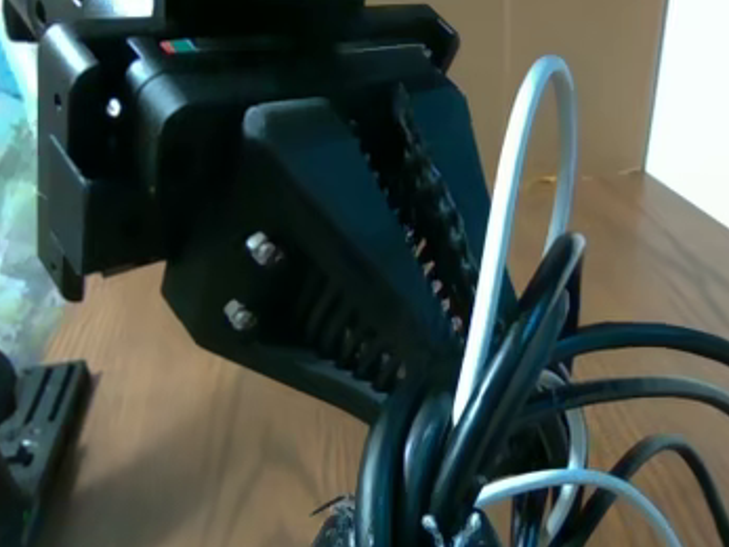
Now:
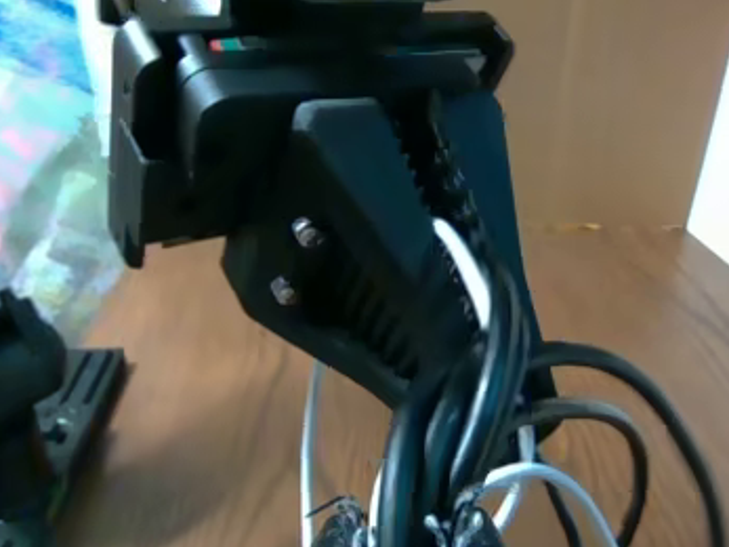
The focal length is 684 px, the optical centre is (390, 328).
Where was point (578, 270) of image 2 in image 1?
[541, 225]
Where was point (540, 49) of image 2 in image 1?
[478, 3]
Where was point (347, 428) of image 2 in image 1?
[321, 413]
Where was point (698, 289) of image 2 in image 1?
[661, 230]
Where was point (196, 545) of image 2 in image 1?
out of view
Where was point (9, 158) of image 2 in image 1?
out of view
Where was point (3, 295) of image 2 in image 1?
out of view
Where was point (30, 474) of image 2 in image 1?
out of view
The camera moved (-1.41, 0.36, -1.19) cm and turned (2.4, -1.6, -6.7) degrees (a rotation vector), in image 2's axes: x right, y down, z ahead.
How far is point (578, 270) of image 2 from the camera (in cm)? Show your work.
Same point in image 1: (541, 225)
Lens distortion: small
Corrected for the turn = (541, 225) rotated by (-2.4, 1.6, 6.7) degrees = (570, 273)
Shift in x = 570 - 578 = -8 px, too small to triangulate
Depth by eye ≈ 88.9 cm
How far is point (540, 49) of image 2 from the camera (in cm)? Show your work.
Same point in image 1: (478, 3)
Lens distortion: small
Corrected for the turn = (478, 3) rotated by (-2.4, 1.6, 6.7) degrees = (531, 49)
Shift in x = 531 - 540 = -9 px, too small to triangulate
Depth by eye ≈ 89.4 cm
